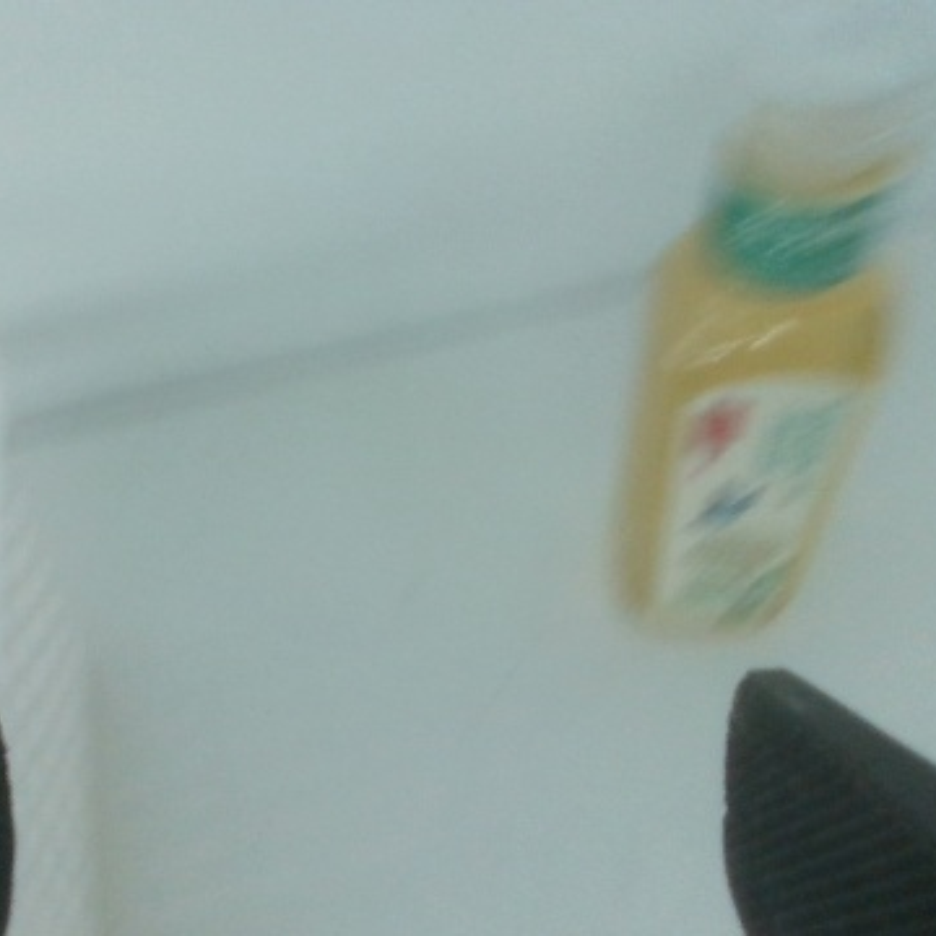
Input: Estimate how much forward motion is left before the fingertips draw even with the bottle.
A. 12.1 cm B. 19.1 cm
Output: B
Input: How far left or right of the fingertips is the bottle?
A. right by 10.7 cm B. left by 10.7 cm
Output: A
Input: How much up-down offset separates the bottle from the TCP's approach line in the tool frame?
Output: Up by 1.0 cm
